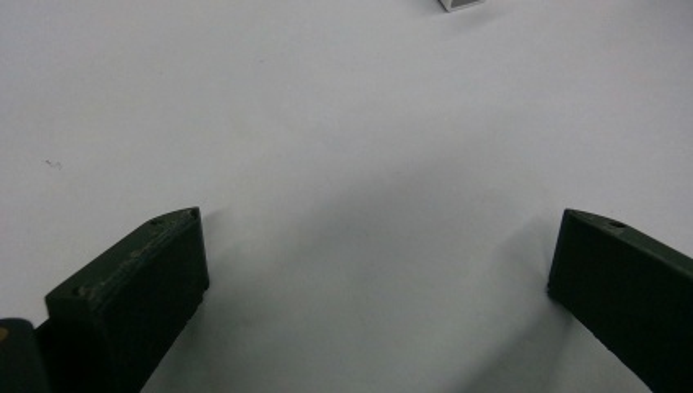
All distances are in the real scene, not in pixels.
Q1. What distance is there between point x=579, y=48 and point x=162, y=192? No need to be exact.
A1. 6 inches

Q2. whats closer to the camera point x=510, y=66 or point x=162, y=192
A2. point x=162, y=192

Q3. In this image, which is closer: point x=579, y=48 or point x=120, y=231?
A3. point x=120, y=231

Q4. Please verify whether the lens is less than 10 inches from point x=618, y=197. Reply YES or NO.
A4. YES

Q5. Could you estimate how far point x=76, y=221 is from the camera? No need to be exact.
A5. 4 inches

